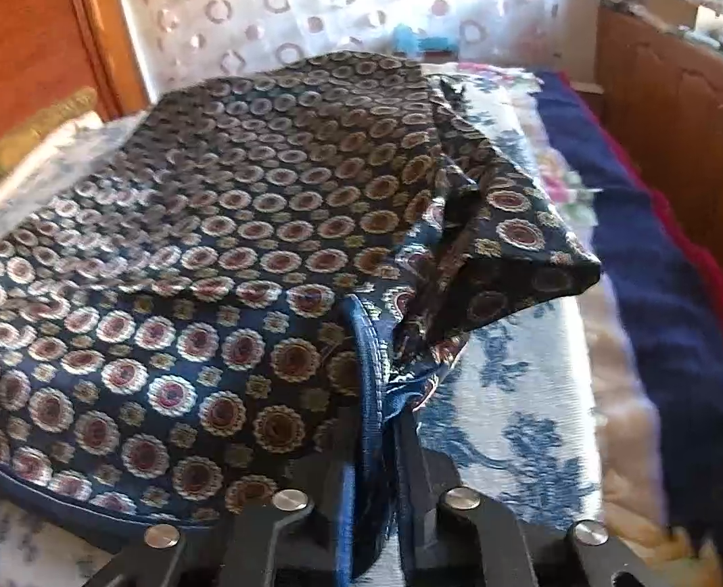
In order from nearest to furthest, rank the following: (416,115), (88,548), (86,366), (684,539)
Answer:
(88,548), (86,366), (416,115), (684,539)

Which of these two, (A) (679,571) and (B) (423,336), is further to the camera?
(A) (679,571)

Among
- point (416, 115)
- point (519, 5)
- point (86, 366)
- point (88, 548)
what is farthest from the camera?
point (519, 5)

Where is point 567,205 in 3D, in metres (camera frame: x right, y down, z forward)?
(0.346, -0.151, 0.627)

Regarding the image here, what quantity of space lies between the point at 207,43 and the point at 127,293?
7.532 feet

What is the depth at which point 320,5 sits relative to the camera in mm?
1681

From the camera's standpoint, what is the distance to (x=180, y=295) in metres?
0.155

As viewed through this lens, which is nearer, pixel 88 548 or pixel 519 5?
pixel 88 548

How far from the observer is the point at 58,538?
0.097 metres

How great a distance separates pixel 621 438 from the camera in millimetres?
344

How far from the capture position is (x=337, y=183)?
0.202m

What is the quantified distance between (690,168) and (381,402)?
58.04 inches

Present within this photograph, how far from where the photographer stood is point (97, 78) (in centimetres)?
108.1

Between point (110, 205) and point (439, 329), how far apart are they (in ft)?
0.702

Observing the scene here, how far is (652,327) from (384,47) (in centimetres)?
190.9

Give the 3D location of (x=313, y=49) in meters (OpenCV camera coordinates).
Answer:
(-0.256, -1.257, 1.860)

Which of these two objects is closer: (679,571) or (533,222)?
(533,222)

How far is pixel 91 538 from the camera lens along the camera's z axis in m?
0.097

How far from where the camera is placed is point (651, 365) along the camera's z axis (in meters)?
0.391

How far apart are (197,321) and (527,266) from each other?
11.8 cm

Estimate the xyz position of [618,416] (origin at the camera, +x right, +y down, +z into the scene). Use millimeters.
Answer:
(270, 128, 362)

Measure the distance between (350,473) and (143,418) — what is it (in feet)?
0.269

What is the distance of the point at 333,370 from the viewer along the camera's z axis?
13.2 centimetres
